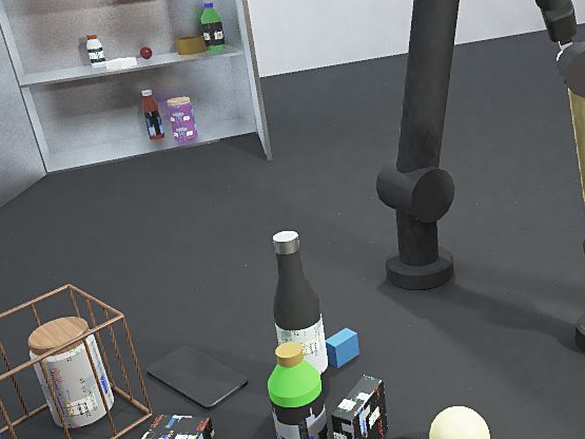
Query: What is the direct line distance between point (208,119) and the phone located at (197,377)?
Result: 153.9 centimeters
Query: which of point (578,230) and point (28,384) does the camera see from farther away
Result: Point (578,230)
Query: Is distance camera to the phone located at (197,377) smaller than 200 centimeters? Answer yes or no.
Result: Yes
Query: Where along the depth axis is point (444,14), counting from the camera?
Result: 91.7 centimeters
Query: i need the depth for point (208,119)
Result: 231.4 centimeters
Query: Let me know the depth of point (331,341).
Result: 88.2 centimeters
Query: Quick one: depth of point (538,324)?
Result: 90.2 centimeters
